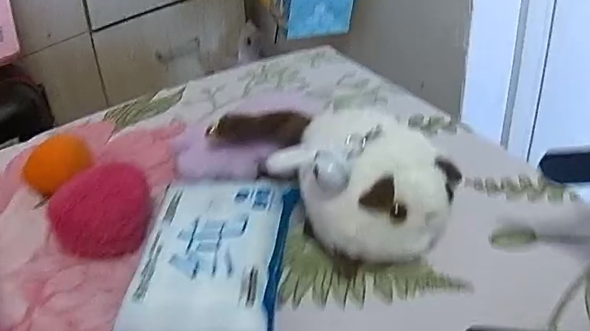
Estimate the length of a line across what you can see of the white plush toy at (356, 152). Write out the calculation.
Physical span ≈ 6.3 cm
Endpoints: (304, 205), (392, 116)
Span in the image = √((392 - 304)² + (205 - 116)²) = 125 px
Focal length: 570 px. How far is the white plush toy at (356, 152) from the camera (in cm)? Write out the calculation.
Distance from the camera = focal length × physical span / span in the image = 570 × 6.3 / 125 = 28.7 cm
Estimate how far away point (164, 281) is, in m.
0.263
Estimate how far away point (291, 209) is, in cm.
31.9
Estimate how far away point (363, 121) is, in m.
0.283
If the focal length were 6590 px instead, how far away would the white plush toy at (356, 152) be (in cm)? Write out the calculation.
Distance from the camera = focal length × physical span / span in the image = 6590 × 6.3 / 125 = 332.1 cm
